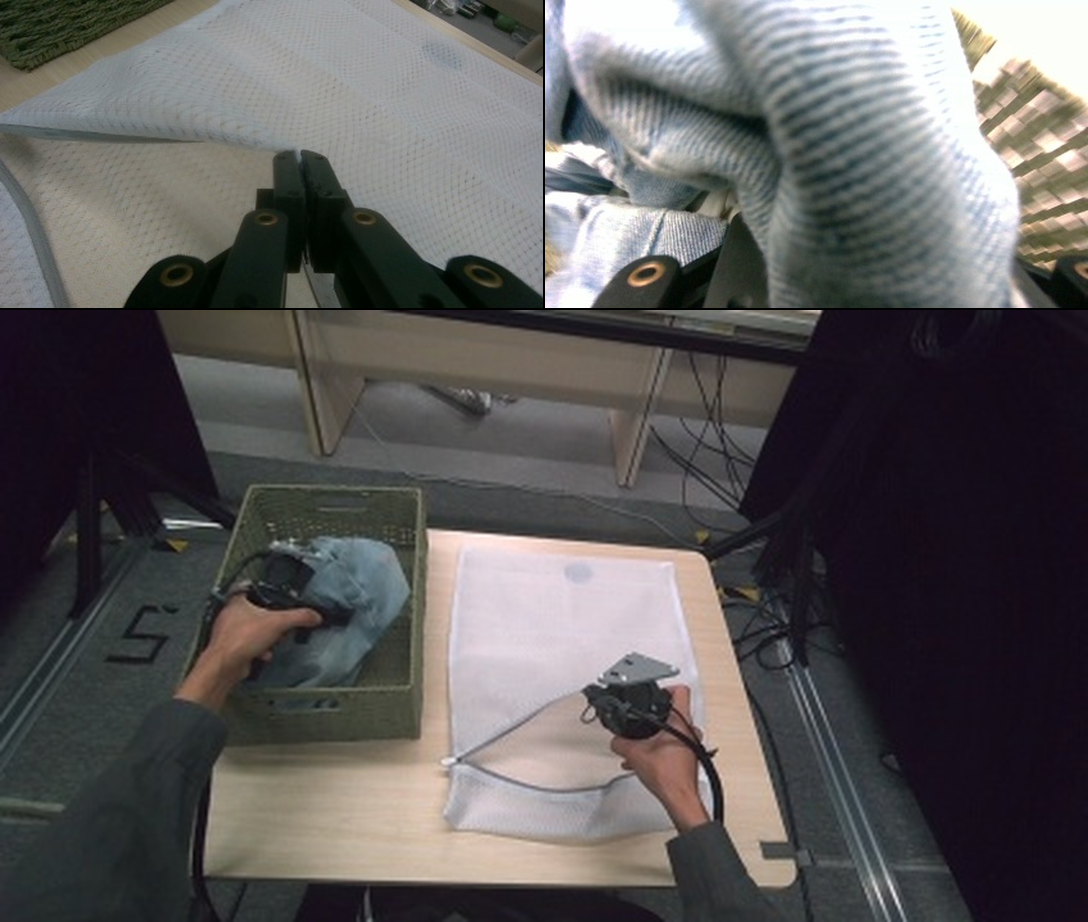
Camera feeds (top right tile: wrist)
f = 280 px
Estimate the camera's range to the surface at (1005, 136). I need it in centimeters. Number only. 14.5
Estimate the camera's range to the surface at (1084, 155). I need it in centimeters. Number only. 12.2
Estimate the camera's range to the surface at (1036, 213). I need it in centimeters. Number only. 15.5
